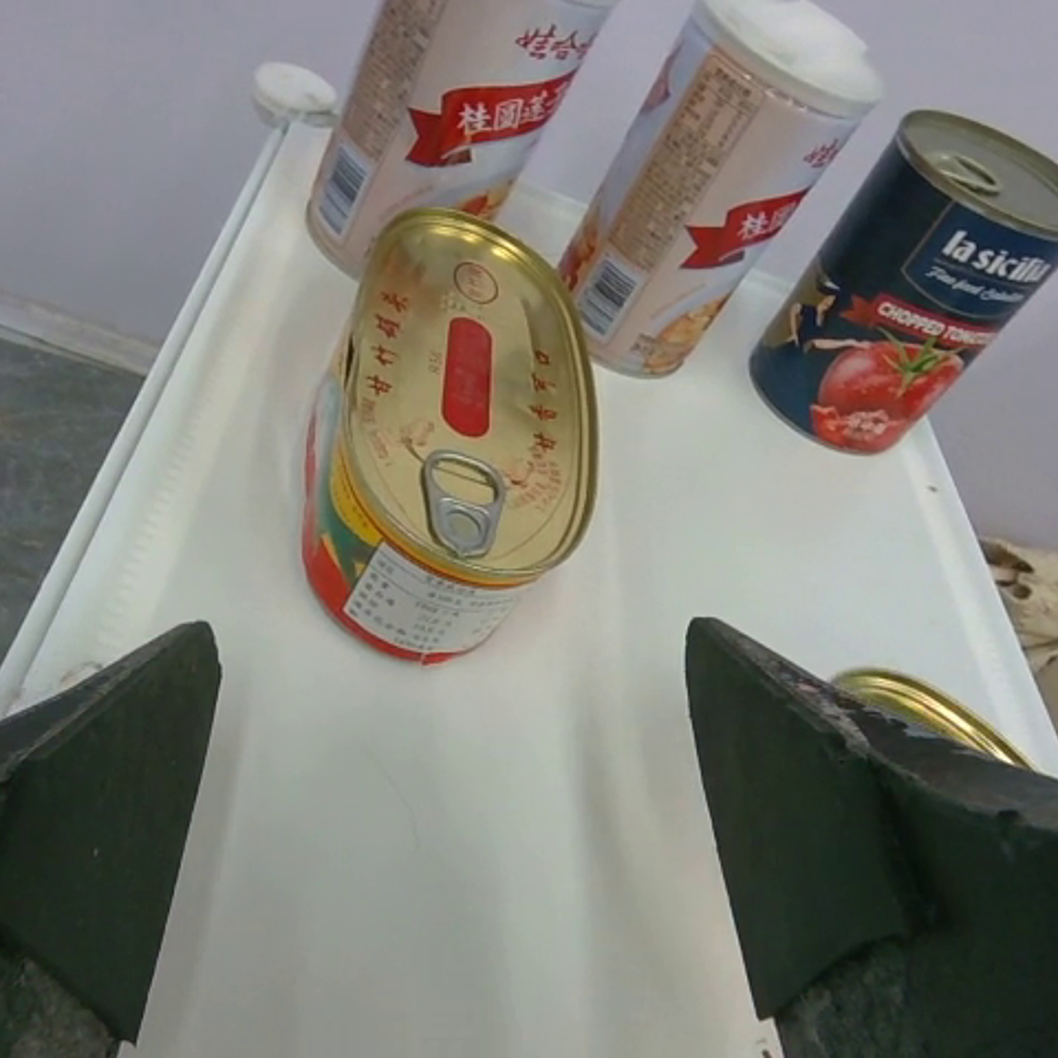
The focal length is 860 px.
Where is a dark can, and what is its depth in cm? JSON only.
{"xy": [964, 219], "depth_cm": 27.7}
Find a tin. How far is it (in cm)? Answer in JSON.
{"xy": [450, 450], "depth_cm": 21.4}
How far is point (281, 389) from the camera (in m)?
0.260
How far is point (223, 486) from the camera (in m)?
0.229
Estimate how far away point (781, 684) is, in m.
0.109
